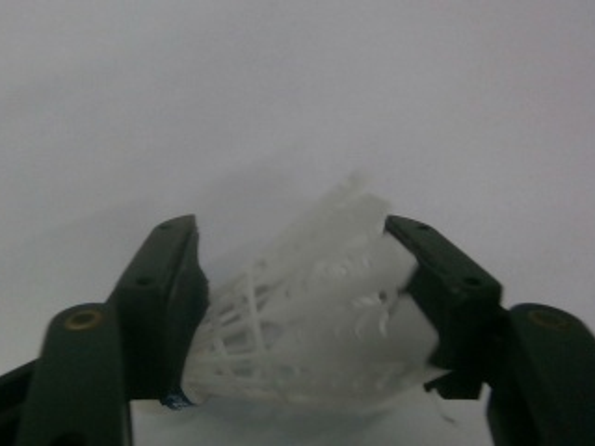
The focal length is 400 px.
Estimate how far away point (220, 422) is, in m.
0.12
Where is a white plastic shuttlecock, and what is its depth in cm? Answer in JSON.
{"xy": [315, 337], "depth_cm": 8.4}
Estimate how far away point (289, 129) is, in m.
0.15
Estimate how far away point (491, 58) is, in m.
0.17
